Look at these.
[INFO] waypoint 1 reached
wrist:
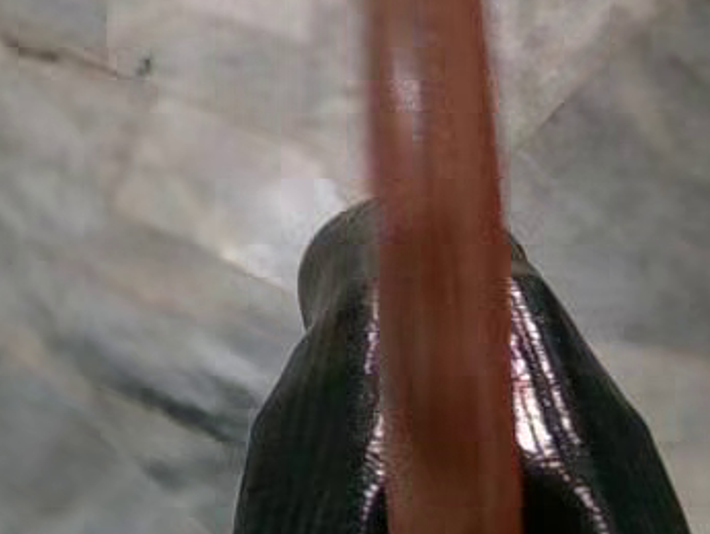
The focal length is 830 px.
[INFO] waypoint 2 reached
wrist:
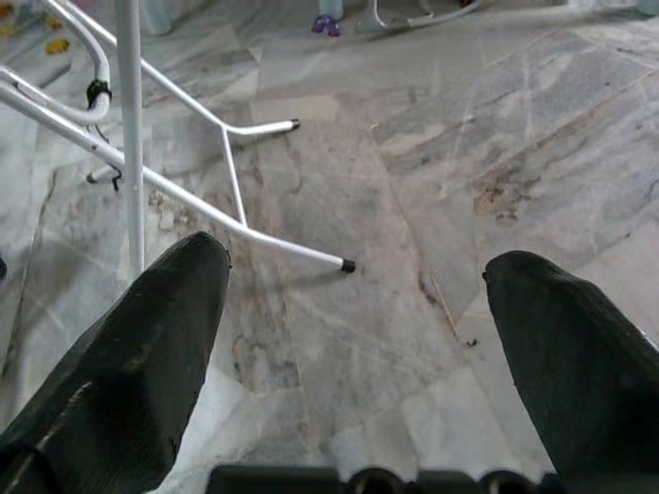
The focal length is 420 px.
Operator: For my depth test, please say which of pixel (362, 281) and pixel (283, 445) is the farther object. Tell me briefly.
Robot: Probably pixel (362, 281).
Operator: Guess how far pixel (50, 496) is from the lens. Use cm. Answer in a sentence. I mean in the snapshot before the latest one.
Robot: Its depth is about 73.1 cm.
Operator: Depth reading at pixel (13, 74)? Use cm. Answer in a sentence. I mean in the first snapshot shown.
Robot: It's about 90.2 cm away.
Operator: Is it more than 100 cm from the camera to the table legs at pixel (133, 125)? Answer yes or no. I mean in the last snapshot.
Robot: no
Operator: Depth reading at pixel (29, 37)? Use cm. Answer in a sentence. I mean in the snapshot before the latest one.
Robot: The camera is 92.1 cm from pixel (29, 37).
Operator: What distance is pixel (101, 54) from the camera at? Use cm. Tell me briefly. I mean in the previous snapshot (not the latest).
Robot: Maybe 91.5 cm.
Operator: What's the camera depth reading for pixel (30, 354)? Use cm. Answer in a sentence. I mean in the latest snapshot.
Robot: I'd estimate 88.1 cm.
